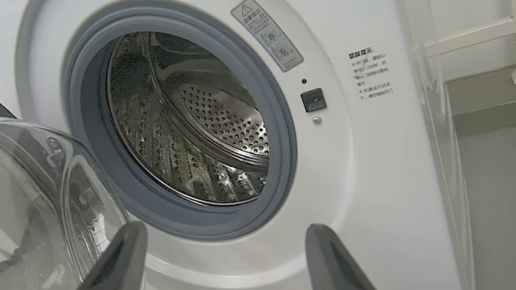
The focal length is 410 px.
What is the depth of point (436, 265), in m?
0.43
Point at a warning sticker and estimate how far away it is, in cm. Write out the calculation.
Location: (249, 12)
Opposite edges: (240, 3), (295, 65)
Size in the image = sqrt((295 - 240)^2 + (65 - 3)^2) = 83 px
Actual size ≈ 7.8 cm
Depth = focal length * actual size / size in the image = 410 * 7.8 / 83 = 38.5 cm
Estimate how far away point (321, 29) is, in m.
0.35
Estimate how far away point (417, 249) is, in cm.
42.6
